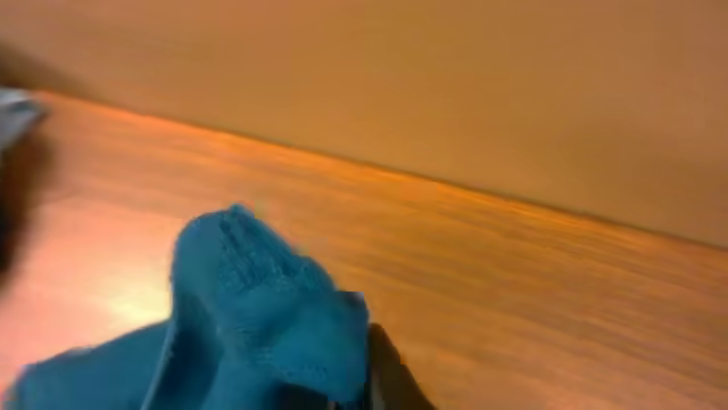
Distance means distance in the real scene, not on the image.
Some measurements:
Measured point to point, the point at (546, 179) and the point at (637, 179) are 5.5 cm apart.
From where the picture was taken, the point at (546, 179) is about 27.0 cm away.
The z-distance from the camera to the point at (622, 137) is 21.4 cm.
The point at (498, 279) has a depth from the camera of 27.7 cm.
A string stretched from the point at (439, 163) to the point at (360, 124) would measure 7.0 cm.
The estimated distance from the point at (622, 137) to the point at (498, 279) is 12.5 cm.
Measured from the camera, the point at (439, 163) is 29.3 cm away.
